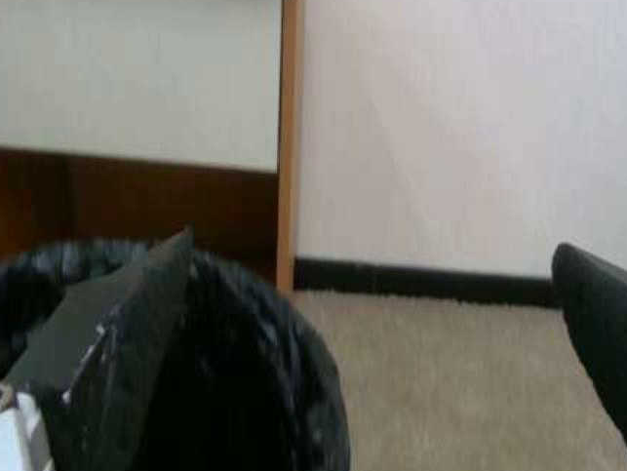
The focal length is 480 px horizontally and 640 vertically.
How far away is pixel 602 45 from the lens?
2.507 feet

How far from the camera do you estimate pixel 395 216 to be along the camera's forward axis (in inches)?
33.60

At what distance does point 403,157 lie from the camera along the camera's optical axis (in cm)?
82.2

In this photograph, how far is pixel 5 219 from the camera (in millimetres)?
630

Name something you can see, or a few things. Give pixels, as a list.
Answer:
- black bag (277,376)

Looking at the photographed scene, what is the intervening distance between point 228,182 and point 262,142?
34.0 centimetres

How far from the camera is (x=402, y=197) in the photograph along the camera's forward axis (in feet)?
2.767

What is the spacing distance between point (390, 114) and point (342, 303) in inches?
10.25

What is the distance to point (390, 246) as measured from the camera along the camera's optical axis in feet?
2.856

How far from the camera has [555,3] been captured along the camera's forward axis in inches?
29.46

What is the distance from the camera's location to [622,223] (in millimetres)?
855

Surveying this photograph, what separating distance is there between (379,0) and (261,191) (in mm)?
296

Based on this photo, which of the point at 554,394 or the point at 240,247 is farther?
the point at 240,247

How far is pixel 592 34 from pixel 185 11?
0.660 metres

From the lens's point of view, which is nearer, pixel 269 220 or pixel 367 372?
pixel 367 372

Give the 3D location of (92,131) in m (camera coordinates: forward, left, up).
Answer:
(0.470, 0.212, 0.075)

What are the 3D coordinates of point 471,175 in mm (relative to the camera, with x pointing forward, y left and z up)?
(830, -278, 79)

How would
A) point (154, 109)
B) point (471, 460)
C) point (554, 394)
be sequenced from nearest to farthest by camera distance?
point (154, 109) → point (471, 460) → point (554, 394)
